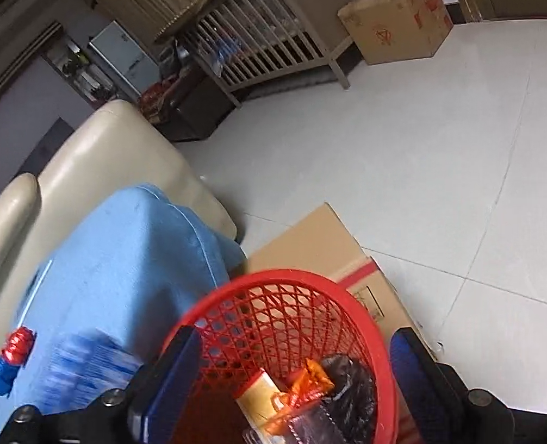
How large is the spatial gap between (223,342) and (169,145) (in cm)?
87.7

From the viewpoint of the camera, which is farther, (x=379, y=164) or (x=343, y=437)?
(x=379, y=164)

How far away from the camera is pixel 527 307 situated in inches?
22.79

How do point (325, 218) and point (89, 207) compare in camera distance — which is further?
point (89, 207)

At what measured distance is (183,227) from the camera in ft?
1.477

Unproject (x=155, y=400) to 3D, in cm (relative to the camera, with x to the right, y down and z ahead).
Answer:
(-3.2, 4.6, 7.5)

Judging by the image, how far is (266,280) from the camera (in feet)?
0.926

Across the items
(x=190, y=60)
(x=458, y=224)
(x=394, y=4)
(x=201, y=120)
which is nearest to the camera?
(x=458, y=224)

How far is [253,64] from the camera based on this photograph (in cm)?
212.4

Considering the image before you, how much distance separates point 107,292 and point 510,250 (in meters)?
0.860

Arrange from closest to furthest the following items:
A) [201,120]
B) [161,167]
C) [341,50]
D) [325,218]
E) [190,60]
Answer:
[325,218] → [161,167] → [341,50] → [201,120] → [190,60]

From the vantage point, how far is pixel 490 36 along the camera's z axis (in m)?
1.290

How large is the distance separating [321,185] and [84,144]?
900mm

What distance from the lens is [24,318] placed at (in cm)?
68.5

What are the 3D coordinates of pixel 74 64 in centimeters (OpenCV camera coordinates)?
(-291.8, -232.9, 387.2)

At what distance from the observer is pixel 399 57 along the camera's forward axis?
1.609 meters

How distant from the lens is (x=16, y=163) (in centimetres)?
360.6

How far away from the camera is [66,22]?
11.675 ft

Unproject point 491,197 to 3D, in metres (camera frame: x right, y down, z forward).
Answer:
(0.628, -0.081, 0.819)

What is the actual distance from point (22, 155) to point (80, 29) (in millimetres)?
1990

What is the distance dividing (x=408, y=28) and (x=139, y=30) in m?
3.657

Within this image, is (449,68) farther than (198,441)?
Yes

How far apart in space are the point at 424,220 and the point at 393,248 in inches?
5.08
